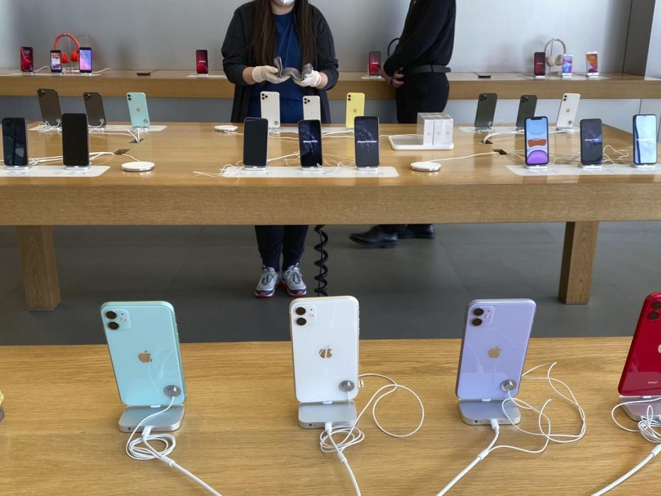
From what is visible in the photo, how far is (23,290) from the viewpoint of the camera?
2808 mm

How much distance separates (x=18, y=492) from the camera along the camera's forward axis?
0.77 metres

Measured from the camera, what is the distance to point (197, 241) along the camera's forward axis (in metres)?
3.46

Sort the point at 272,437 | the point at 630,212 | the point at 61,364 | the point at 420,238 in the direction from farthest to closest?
the point at 420,238 > the point at 630,212 > the point at 61,364 > the point at 272,437

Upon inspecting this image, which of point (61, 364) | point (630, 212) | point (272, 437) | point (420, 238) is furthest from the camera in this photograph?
point (420, 238)

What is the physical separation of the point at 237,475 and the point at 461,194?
113cm

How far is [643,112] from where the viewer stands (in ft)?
12.8

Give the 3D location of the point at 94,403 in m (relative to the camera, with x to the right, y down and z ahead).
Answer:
(-0.35, 0.23, 0.95)

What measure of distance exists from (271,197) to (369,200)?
0.26 metres

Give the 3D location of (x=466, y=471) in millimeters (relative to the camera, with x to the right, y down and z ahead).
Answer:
(169, 277, 797)

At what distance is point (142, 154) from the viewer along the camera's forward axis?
6.87 feet

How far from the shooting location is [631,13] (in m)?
4.20

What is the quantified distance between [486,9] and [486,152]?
241 cm

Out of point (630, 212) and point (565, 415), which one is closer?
point (565, 415)

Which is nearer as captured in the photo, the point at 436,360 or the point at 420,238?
the point at 436,360

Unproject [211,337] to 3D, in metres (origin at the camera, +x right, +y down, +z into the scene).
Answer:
(-0.44, 0.33, 2.39)

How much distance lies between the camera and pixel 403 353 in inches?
42.9

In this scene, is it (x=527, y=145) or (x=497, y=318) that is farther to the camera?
(x=527, y=145)

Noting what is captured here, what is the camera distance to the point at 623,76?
4.09m

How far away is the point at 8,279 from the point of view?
2920 mm

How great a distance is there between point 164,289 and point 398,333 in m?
1.08

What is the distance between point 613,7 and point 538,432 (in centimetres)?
413

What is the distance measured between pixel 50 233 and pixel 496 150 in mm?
1748
